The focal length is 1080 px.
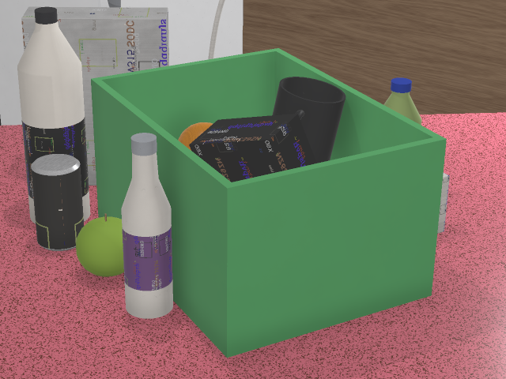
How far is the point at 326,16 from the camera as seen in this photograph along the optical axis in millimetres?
4476

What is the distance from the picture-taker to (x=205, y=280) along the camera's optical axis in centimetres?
126.8

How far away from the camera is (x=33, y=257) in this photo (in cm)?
147.2

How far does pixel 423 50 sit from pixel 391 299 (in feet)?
10.01

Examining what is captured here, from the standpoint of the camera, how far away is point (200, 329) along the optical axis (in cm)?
131.4

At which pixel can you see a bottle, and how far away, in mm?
[147,235], 1285 mm

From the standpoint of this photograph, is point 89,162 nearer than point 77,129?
No

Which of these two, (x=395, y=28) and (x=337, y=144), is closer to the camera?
(x=337, y=144)

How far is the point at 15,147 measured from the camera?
1.82 m

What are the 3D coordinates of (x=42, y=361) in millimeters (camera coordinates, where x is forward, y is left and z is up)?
(1249, 245, -200)

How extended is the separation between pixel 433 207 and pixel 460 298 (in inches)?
5.43

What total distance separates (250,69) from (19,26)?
1.81 metres

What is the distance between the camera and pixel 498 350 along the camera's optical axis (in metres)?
1.28

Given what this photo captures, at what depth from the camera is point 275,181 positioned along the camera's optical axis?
1195mm

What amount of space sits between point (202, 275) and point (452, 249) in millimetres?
413

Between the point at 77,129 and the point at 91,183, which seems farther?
the point at 91,183

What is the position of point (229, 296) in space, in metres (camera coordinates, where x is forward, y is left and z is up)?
(1.226, 0.027, -0.122)

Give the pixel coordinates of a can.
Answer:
(57, 200)

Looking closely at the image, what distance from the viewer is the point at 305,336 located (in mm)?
1302
